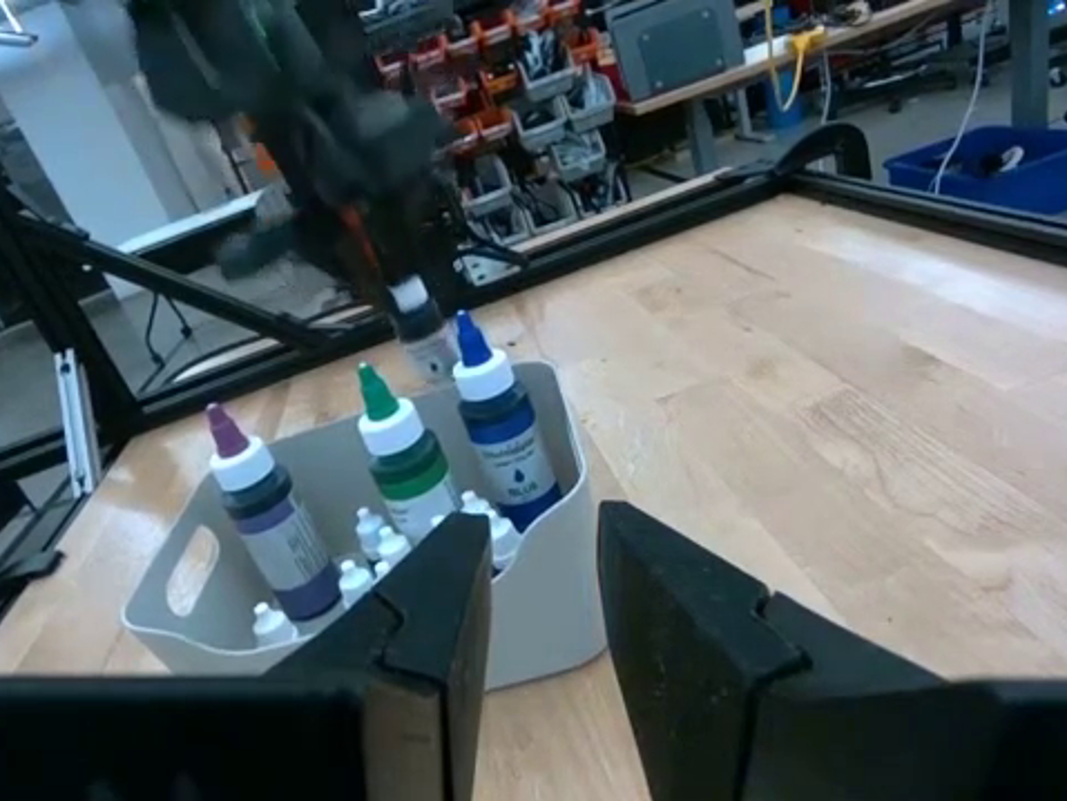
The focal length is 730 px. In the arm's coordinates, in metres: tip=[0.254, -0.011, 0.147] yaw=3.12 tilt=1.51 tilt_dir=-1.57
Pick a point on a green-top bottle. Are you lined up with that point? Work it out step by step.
Green-top bottle: at (405, 456)
Going straight down, the gripper lands: below the picture
Gap right in the picture ≈ -0.072 m
Gap up in the picture ≈ 0.198 m
Picture right, in the arm's axes = (cos(yaw), sin(yaw)) = (cos(3.12), sin(3.12)) = (-1.000, 0.022)
Picture up, in the arm's axes = (-sin(yaw), cos(yaw)) = (-0.022, -1.000)
Move = gap right · picture right + gap up · picture up = -0.072 · (-1.000, 0.022) + 0.198 · (-0.022, -1.000) = (0.068, -0.200) m
Goal = tip + move = (0.254, -0.011) + (0.068, -0.200) = (0.322, -0.211) m
Distance to move = √(0.068² + (-0.200)²) = 0.211 m
Lined up (within 0.02 m)? 0.211 ≥ 0.02, so no
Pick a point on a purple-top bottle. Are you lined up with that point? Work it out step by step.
Purple-top bottle: at (257, 514)
Going straight down, the gripper lands: below the picture
Gap right in the picture ≈ -0.148 m
Gap up in the picture ≈ 0.197 m
Picture right, in the arm's axes = (cos(yaw), sin(yaw)) = (cos(3.12), sin(3.12)) = (-1.000, 0.022)
Picture up, in the arm's axes = (-sin(yaw), cos(yaw)) = (-0.022, -1.000)
Move = gap right · picture right + gap up · picture up = -0.148 · (-1.000, 0.022) + 0.197 · (-0.022, -1.000) = (0.144, -0.200) m
Goal = tip + move = (0.254, -0.011) + (0.144, -0.200) = (0.398, -0.211) m
Distance to move = √(0.144² + (-0.200)²) = 0.246 m
Lined up (within 0.02 m)? 0.246 ≥ 0.02, so no
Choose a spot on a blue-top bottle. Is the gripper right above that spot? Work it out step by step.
Blue-top bottle: at (503, 436)
Going straight down, the gripper lands: below the picture
Gap right in the picture ≈ -0.029 m
Gap up in the picture ≈ 0.213 m
Picture right, in the arm's axes = (cos(yaw), sin(yaw)) = (cos(3.12), sin(3.12)) = (-1.000, 0.022)
Picture up, in the arm's axes = (-sin(yaw), cos(yaw)) = (-0.022, -1.000)
Move = gap right · picture right + gap up · picture up = -0.029 · (-1.000, 0.022) + 0.213 · (-0.022, -1.000) = (0.024, -0.214) m
Goal = tip + move = (0.254, -0.011) + (0.024, -0.214) = (0.278, -0.225) m
Distance to move = √(0.024² + (-0.214)²) = 0.215 m
Lined up (within 0.02 m)? 0.215 ≥ 0.02, so no
